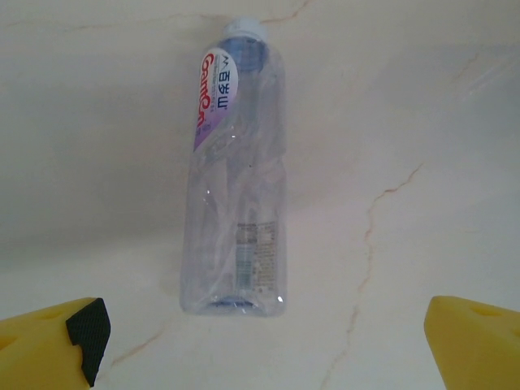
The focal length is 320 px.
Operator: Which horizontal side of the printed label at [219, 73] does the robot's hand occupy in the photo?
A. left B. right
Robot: B
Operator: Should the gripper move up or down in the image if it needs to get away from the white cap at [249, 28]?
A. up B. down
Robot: B
